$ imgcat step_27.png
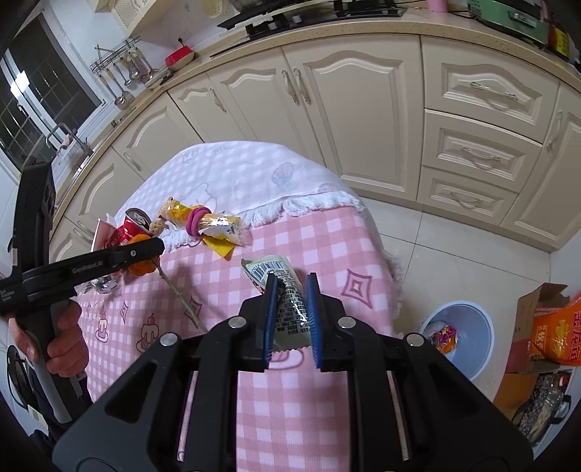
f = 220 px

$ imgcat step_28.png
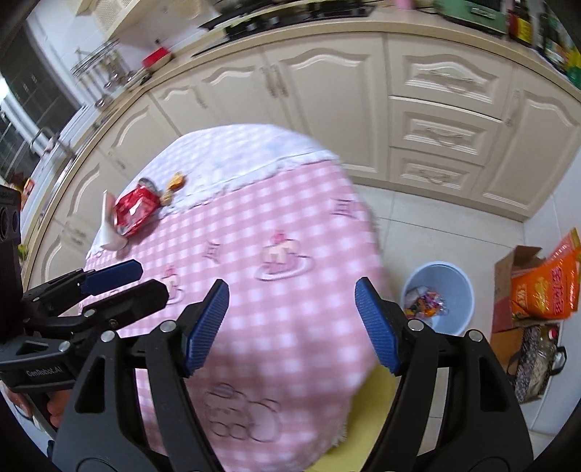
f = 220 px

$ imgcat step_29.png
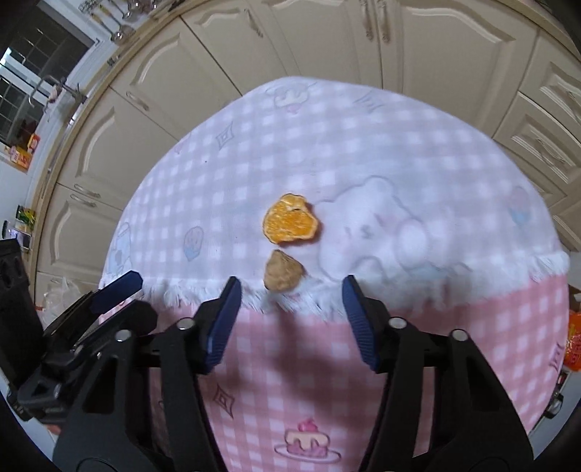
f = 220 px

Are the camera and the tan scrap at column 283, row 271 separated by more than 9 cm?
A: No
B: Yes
B: Yes
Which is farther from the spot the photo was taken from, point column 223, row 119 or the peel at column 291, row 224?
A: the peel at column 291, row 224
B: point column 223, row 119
B: point column 223, row 119
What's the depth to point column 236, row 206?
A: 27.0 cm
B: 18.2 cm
B: 18.2 cm
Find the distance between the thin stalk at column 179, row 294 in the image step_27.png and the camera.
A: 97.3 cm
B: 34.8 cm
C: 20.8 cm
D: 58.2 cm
C: 20.8 cm
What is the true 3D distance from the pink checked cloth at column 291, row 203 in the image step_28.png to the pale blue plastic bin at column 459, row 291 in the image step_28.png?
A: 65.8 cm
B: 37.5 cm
A: 65.8 cm
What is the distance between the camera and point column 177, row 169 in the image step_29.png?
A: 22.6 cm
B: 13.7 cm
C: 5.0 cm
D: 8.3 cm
A: 22.6 cm
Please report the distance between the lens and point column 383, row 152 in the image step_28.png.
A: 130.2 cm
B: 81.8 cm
B: 81.8 cm
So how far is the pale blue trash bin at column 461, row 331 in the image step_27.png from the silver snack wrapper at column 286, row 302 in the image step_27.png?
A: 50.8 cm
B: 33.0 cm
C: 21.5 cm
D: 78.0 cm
D: 78.0 cm
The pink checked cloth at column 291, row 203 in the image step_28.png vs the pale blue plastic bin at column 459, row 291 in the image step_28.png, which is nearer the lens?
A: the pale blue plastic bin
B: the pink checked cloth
B: the pink checked cloth
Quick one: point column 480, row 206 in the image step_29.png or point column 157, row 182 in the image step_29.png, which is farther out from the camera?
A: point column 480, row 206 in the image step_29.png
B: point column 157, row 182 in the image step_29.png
B: point column 157, row 182 in the image step_29.png
